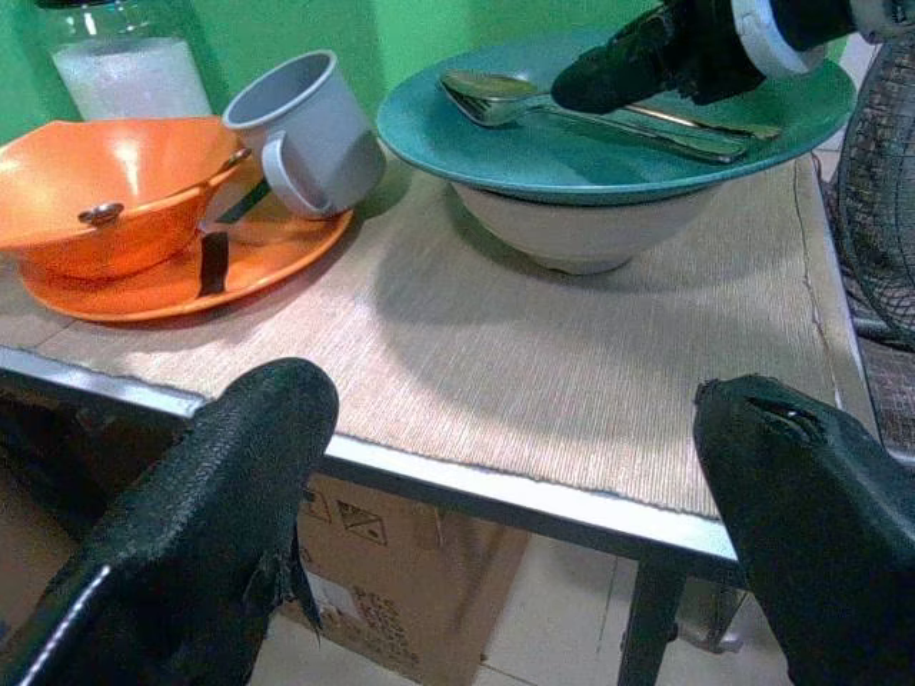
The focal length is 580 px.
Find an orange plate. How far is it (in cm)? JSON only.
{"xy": [275, 243], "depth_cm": 35.4}
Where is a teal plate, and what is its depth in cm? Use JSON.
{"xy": [545, 157], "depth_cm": 30.0}
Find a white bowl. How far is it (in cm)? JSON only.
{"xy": [569, 239], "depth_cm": 25.2}
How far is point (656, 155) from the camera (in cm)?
28.5
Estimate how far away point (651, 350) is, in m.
0.258
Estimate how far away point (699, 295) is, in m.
0.286
